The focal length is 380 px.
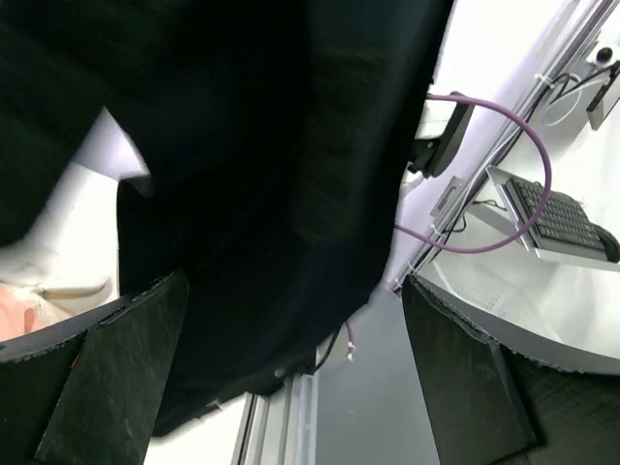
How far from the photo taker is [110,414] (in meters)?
0.094

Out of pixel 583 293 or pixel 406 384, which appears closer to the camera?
pixel 406 384

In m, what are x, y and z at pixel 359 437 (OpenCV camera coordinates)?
(0.073, 0.289, 0.538)

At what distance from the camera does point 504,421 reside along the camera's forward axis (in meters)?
0.072

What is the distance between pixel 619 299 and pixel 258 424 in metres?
1.130

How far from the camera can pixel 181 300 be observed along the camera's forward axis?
5.60 inches

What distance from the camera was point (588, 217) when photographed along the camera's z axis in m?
0.902

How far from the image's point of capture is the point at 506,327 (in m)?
0.090

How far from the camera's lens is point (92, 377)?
0.085m

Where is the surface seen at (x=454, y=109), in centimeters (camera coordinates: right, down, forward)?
(18.4, -15.8, 47.5)

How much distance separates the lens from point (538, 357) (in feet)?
0.227

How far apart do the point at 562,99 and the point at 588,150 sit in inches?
9.08

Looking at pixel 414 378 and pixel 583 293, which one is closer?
pixel 414 378

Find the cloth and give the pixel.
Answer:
(261, 155)

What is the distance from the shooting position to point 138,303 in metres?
0.109

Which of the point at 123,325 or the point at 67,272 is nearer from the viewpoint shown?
the point at 123,325

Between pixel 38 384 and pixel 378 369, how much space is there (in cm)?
66.6

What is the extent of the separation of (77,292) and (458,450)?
0.511 m
